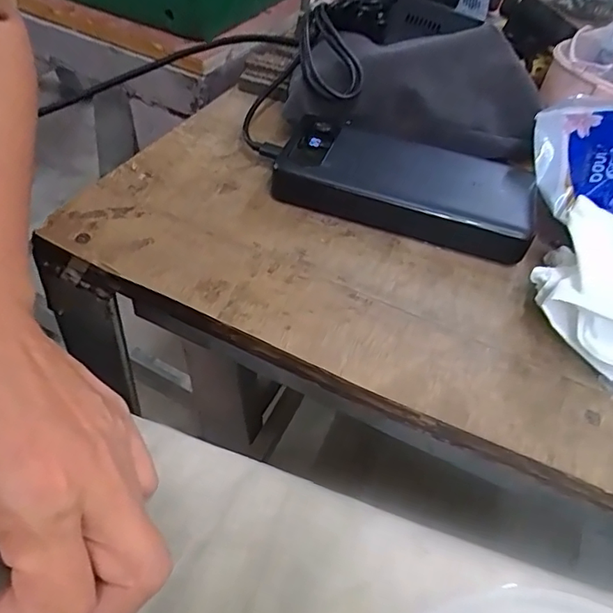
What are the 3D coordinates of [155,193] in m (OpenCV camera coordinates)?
(-0.091, -0.068, 0.312)

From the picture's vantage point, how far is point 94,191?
1.008ft

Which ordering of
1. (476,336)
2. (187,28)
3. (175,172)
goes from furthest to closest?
1. (187,28)
2. (175,172)
3. (476,336)

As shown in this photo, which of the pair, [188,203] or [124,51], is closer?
[188,203]

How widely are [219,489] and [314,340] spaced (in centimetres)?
8.0

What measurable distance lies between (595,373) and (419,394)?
0.09 meters

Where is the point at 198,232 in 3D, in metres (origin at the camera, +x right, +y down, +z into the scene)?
(-0.061, -0.042, 0.291)

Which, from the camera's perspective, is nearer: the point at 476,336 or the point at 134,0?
the point at 476,336

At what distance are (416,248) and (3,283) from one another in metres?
0.21

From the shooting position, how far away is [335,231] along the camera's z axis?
1.008 ft

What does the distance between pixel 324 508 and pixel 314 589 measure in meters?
0.04

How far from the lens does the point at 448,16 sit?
393 millimetres

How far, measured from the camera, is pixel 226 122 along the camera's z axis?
14.66 inches

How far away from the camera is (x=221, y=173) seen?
335 mm

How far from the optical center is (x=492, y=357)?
257 mm

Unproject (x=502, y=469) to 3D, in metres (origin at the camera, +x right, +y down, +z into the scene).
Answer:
(0.102, 0.085, 0.271)

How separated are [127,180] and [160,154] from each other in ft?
0.11

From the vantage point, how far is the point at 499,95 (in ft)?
1.23

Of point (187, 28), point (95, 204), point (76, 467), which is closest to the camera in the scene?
point (76, 467)

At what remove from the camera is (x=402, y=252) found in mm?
302

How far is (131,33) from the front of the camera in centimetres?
54.9

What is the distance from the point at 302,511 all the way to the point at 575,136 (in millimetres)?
268

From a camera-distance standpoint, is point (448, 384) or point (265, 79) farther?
point (265, 79)
